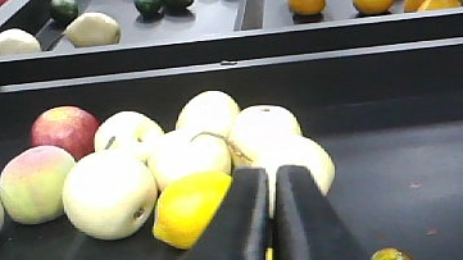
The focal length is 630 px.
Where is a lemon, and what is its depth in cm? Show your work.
Position in the image: (187, 203)
Opposite edges: (166, 242), (206, 171)
Size in pixels = sqrt((206 - 166)^2 + (242 - 171)^2) = 81 px
Real size: about 7.0 cm
Distance = focal length * real size / size in pixels = 630 * 7.0 / 81 = 54.4 cm
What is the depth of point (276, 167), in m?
0.574
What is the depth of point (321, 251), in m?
0.086
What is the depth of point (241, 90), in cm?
82.5
